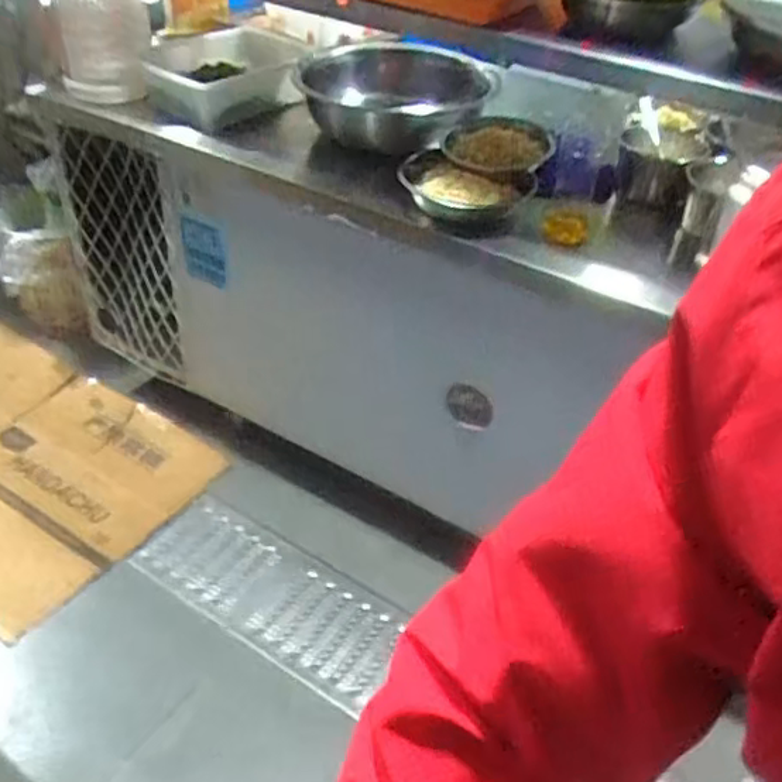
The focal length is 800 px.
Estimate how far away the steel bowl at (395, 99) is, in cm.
152.7
